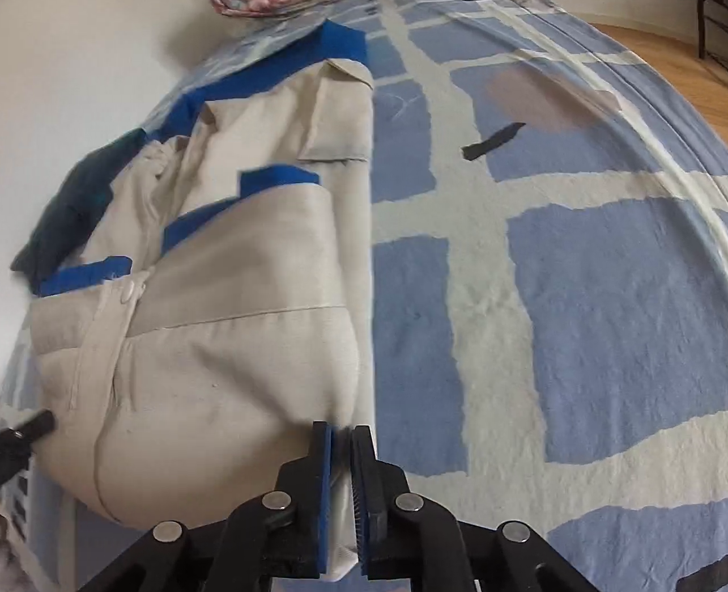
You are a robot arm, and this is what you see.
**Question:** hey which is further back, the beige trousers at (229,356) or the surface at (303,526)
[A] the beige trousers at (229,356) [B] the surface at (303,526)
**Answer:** [A] the beige trousers at (229,356)

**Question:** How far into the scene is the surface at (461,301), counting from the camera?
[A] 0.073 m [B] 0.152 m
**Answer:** [B] 0.152 m

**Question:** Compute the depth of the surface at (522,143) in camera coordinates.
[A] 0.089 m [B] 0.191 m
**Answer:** [B] 0.191 m

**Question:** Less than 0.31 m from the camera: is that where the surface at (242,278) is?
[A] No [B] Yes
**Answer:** [B] Yes

